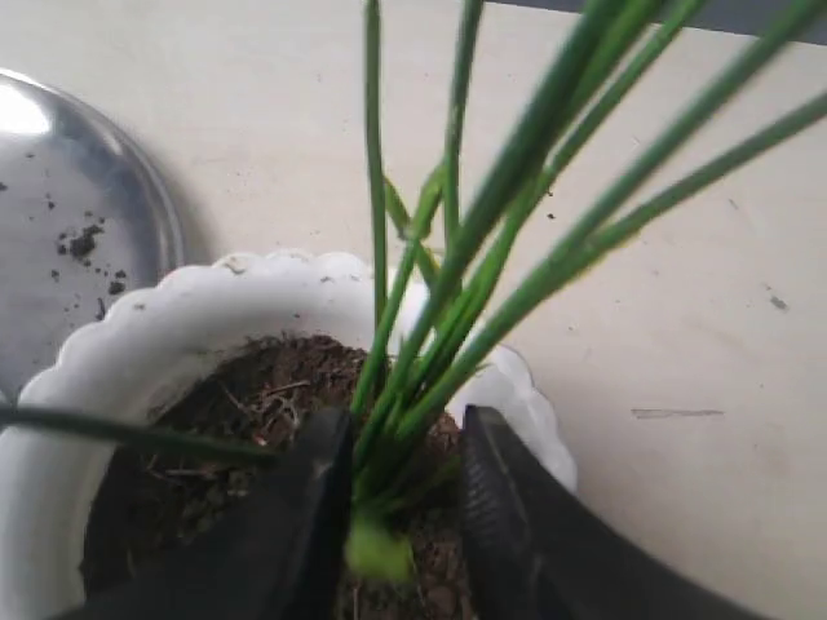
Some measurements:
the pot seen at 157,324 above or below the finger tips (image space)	above
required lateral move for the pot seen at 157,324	left
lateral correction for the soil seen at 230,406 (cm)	left 4.6
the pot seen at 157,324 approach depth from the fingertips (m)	0.038
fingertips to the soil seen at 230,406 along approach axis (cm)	4.3
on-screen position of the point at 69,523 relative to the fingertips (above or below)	below
